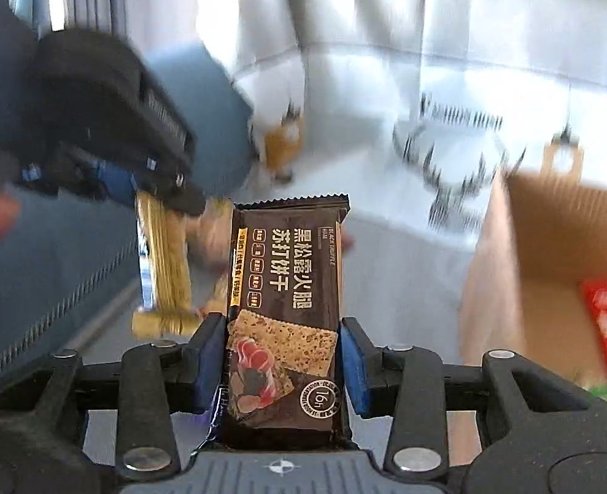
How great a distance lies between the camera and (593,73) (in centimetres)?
52.0

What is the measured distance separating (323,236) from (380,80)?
1.735ft

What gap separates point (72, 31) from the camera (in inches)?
4.59

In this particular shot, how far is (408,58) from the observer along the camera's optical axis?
59.4cm

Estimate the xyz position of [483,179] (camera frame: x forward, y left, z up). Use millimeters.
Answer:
(602, -252, 92)

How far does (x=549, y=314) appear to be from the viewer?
1.171ft

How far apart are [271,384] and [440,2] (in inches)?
24.47

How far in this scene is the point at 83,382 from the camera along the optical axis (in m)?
0.081

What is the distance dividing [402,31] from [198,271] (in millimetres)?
432

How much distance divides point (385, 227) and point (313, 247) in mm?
394

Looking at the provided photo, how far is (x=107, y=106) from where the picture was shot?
13.2cm

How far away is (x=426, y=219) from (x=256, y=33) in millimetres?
329

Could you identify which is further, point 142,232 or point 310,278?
point 142,232

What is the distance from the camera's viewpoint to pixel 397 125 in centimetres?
61.4

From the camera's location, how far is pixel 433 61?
0.590 metres

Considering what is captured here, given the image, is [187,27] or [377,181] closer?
[377,181]

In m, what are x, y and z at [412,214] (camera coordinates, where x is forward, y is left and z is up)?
(0.548, -0.132, 0.039)

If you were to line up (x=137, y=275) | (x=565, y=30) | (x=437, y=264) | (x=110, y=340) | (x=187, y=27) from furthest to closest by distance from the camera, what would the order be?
(x=187, y=27)
(x=565, y=30)
(x=437, y=264)
(x=137, y=275)
(x=110, y=340)

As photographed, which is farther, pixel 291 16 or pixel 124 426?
pixel 291 16

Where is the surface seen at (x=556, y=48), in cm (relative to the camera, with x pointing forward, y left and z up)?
(52.8, -35.8, 26.9)

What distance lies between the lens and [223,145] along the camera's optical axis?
535 millimetres

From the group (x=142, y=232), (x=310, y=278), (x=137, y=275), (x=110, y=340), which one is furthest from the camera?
(x=137, y=275)

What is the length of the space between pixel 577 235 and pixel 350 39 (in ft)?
1.337
